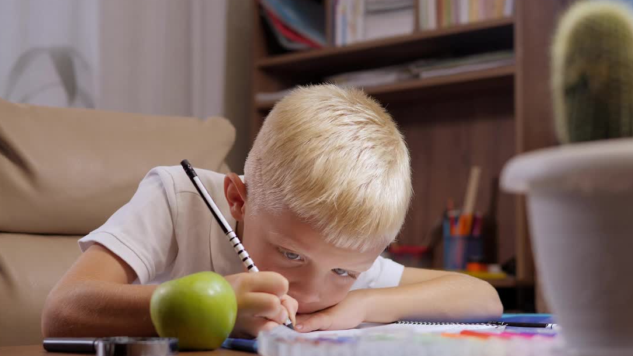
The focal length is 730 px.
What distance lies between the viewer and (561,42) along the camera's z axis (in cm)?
46

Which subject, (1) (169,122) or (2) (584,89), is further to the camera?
(1) (169,122)

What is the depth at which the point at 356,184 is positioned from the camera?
100 cm

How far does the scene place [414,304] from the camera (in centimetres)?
116

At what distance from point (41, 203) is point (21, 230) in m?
0.07

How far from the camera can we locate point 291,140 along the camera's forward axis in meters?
1.07

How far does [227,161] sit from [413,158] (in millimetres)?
706

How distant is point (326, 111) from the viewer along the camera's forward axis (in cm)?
110

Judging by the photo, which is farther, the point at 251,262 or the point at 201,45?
the point at 201,45

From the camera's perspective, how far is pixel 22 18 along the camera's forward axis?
225cm

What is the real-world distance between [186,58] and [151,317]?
79.9 inches

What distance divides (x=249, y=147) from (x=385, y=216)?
190cm

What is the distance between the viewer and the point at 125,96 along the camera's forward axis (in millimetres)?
2501

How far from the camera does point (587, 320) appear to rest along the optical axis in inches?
16.8

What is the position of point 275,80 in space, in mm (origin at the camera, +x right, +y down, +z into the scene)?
(-158, -382, 2838)

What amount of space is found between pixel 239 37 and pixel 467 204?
1.17 m

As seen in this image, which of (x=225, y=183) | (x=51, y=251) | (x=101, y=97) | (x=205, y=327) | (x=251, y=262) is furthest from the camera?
(x=101, y=97)

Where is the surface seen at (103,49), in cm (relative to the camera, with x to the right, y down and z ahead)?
(-71, -43, 244)

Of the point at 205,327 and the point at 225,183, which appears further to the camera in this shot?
the point at 225,183

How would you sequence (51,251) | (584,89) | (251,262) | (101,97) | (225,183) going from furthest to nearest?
(101,97) > (51,251) > (225,183) > (251,262) > (584,89)

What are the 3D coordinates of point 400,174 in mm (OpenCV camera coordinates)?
(126, -5, 1093)

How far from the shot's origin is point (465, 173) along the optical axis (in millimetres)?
2640

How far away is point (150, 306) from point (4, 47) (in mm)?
1681
